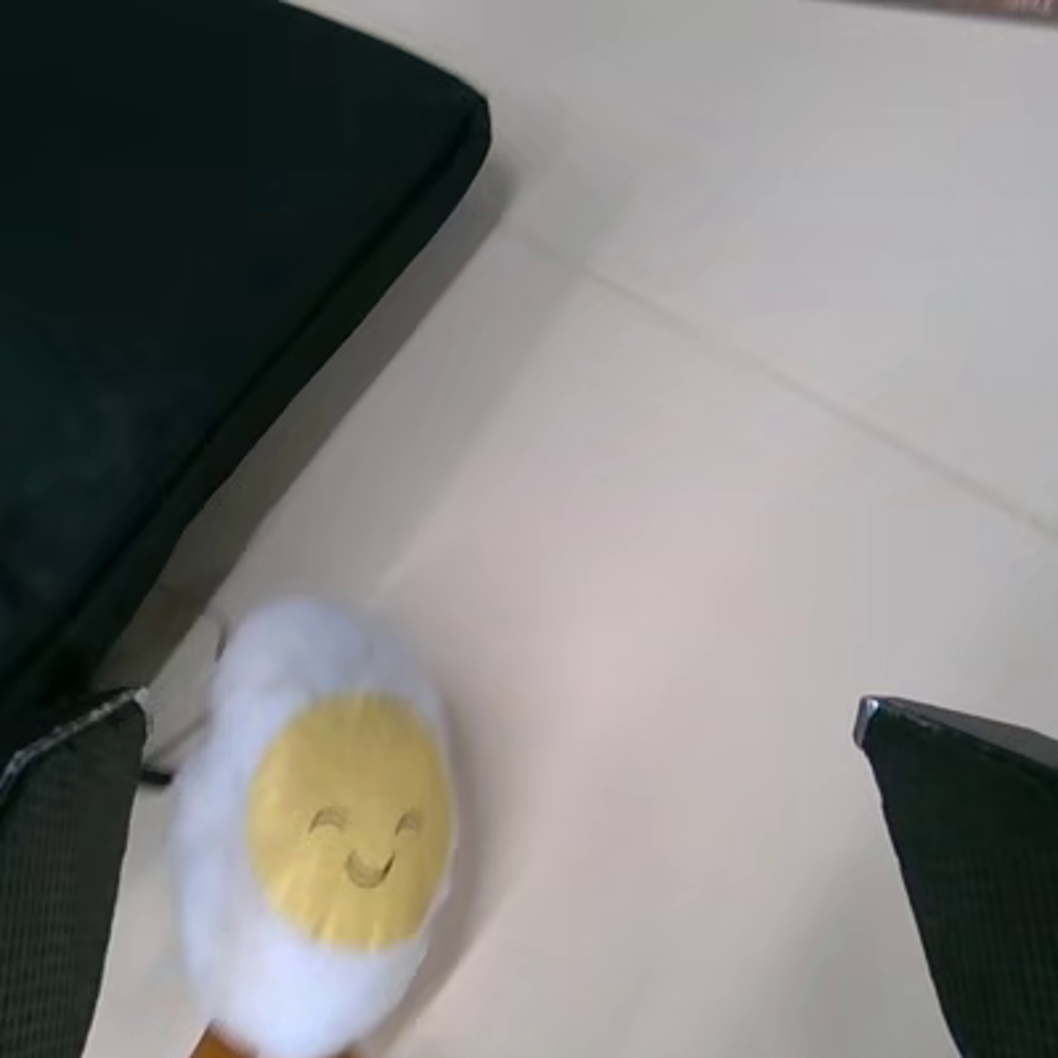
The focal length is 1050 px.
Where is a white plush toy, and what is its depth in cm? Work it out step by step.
Position in the image: (314, 794)
Edge pixels: (177, 894), (427, 925)
Size in pixels = √((427 − 177)² + (925 − 894)²) = 252 px
Physical size ≈ 4.6 cm
Distance = focal length × physical size ÷ size in pixels = 1050 × 4.6 ÷ 252 = 19.2 cm
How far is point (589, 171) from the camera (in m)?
0.305
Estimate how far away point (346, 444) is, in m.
0.268
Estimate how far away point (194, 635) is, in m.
0.246
